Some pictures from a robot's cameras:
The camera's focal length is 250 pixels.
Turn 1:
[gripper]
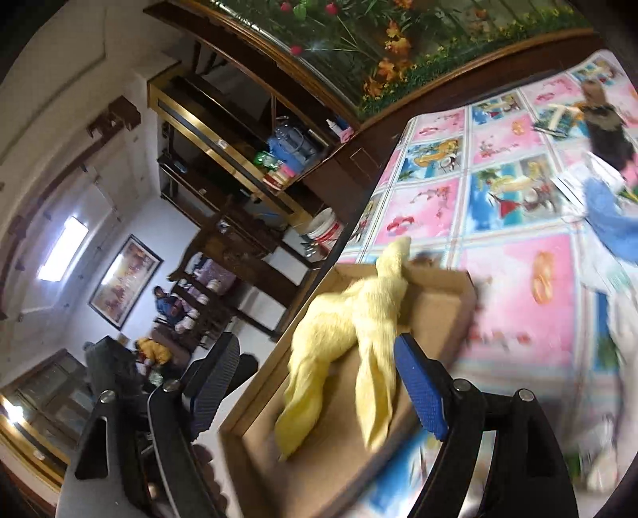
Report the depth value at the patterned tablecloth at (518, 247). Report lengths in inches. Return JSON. {"result_in": 7}
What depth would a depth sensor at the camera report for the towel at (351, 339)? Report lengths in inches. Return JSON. {"result_in": 9}
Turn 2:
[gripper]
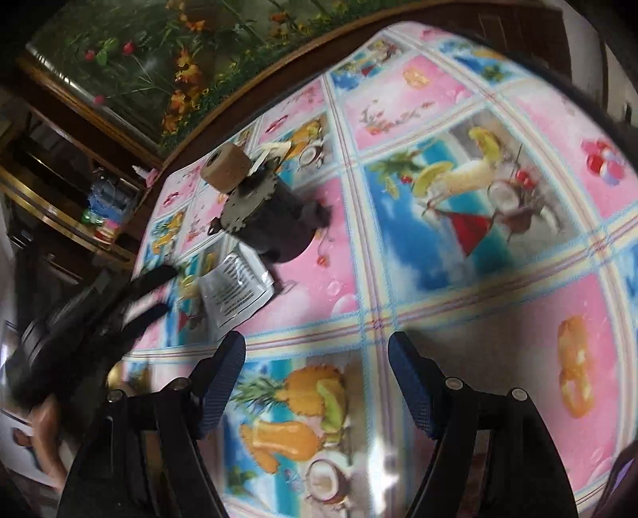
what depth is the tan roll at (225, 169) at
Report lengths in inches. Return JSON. {"result_in": 6}
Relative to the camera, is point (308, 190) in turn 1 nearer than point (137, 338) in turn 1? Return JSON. {"result": true}
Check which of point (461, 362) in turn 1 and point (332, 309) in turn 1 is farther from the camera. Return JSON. {"result": "point (332, 309) in turn 1"}
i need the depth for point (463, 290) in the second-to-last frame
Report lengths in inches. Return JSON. {"result_in": 7}
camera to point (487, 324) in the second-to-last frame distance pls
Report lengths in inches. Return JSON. {"result_in": 6}
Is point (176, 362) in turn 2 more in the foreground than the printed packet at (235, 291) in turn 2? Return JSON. {"result": false}
